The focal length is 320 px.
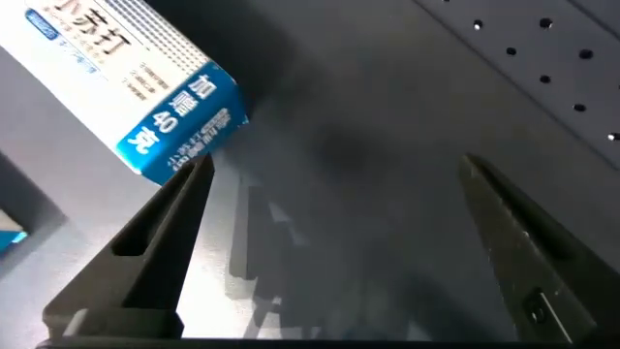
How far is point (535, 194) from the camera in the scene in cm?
18.6

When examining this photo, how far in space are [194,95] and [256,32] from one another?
0.263 ft

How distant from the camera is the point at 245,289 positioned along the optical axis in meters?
0.15

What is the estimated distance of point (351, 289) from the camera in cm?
16.2

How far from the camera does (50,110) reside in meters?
0.17

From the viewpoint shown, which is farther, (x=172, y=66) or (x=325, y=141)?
(x=325, y=141)

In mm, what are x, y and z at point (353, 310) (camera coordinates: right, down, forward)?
(22, 69, 160)

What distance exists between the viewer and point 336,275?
16.2 centimetres

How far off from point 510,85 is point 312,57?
0.12 meters

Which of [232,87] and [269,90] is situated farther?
[269,90]

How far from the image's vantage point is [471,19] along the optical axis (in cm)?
18.5

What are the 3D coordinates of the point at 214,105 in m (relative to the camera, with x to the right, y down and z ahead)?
(-0.041, -0.029, 0.137)

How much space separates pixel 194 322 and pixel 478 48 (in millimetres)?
218

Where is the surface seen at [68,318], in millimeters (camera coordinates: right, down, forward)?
(-50, 30, 66)

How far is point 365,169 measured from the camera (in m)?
0.18

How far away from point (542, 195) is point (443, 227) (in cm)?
6.5

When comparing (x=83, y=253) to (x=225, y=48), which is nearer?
(x=83, y=253)

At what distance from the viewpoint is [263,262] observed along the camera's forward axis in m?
0.16

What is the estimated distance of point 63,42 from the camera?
0.431 feet

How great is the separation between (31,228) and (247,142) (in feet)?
0.35

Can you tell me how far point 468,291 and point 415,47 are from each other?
0.14m
